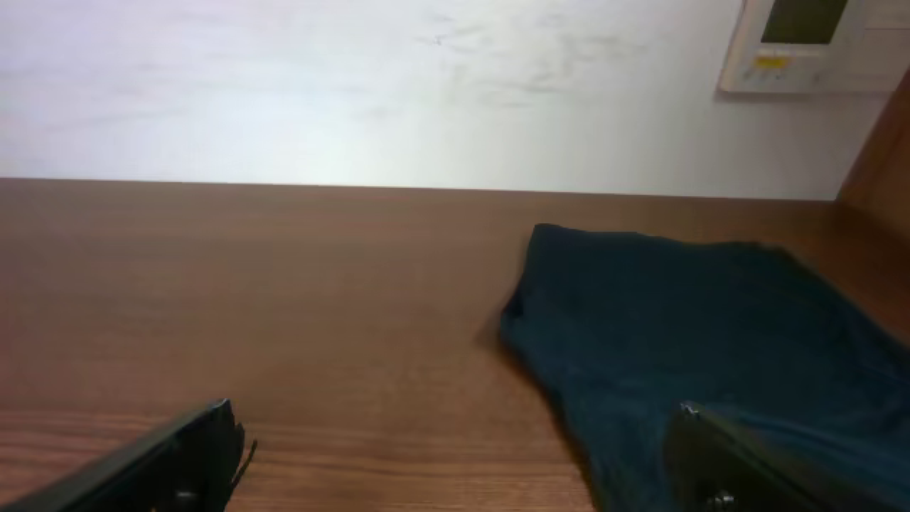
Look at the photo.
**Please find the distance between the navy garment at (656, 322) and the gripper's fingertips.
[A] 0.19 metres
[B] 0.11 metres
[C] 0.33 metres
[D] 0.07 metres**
[C] 0.33 metres

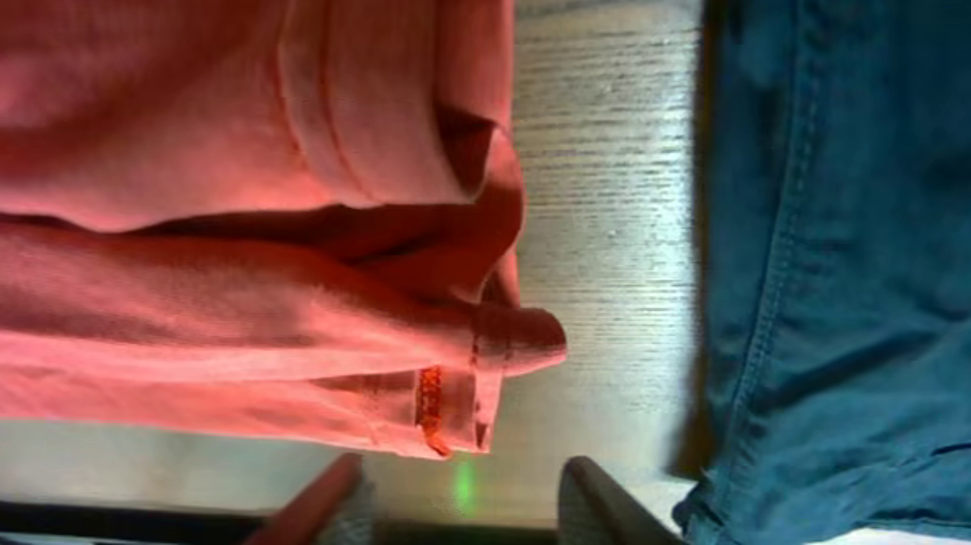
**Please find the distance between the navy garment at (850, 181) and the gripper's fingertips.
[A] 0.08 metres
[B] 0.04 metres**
[A] 0.08 metres

